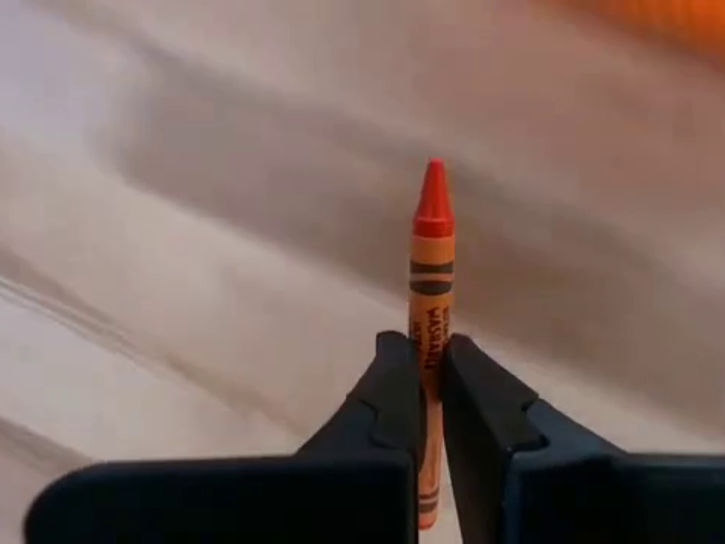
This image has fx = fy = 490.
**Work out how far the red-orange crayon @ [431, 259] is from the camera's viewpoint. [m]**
0.091 m

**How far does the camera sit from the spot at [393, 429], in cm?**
6.4 cm

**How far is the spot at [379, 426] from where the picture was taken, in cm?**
6.5 cm

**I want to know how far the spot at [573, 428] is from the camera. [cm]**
6.4 cm

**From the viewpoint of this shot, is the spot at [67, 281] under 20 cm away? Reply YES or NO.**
YES

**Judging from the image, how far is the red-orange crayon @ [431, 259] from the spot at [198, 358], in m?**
0.095 m

